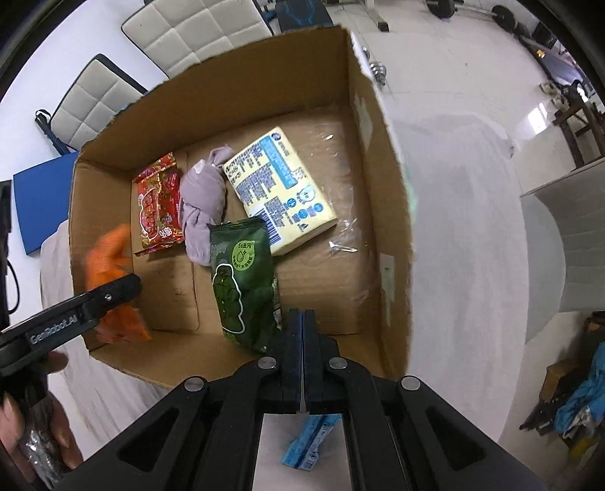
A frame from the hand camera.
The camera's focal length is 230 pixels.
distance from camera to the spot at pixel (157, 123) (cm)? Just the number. 17.7
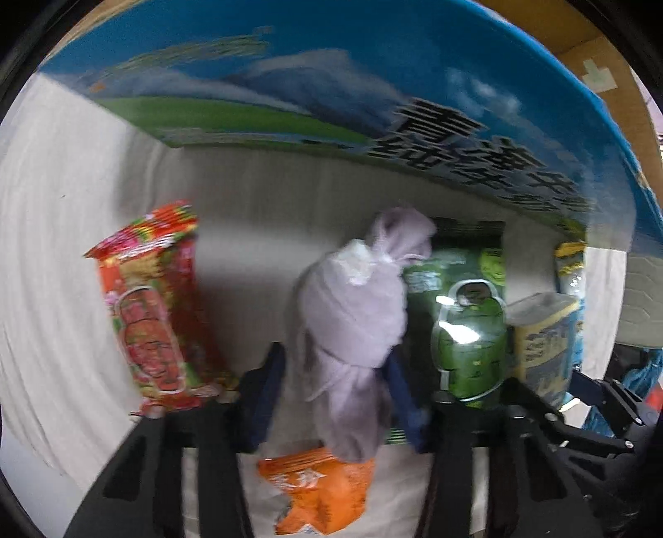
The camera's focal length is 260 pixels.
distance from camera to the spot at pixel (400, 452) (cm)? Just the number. 11.8
